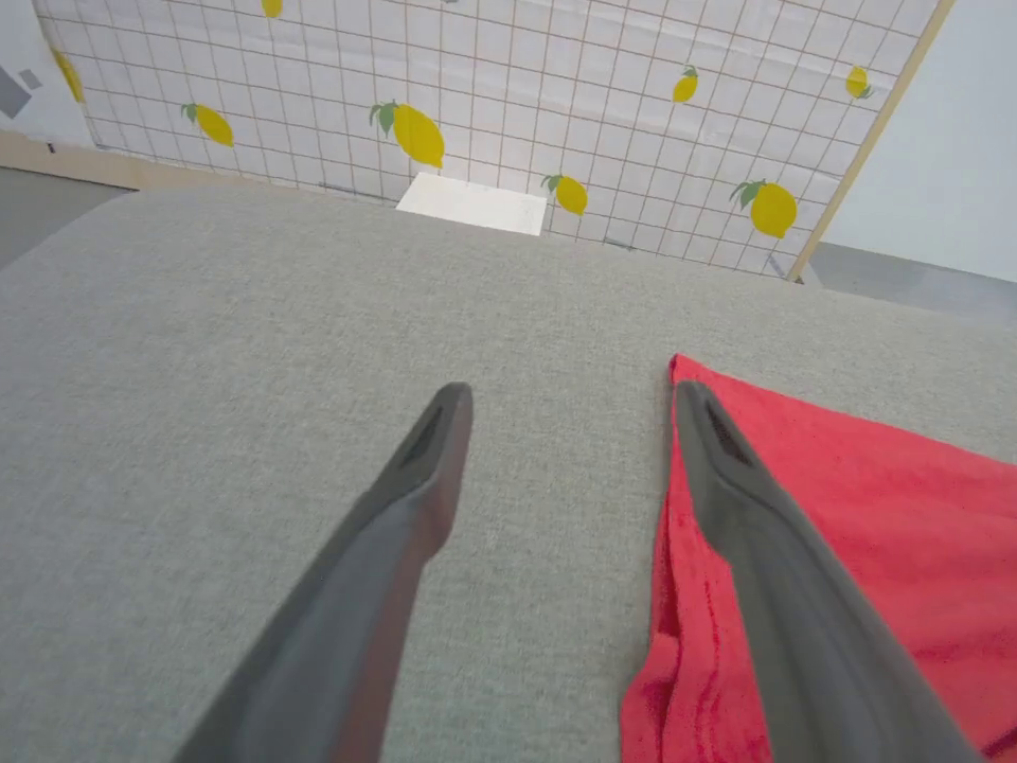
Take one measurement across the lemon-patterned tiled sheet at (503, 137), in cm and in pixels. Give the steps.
True size ~ 125.4 cm
Edge pixels: (95, 137), (866, 137)
Size in pixels = 866 - 95 = 771 px
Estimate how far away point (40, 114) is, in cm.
81.4
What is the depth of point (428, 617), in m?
0.18
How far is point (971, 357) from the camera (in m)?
0.36
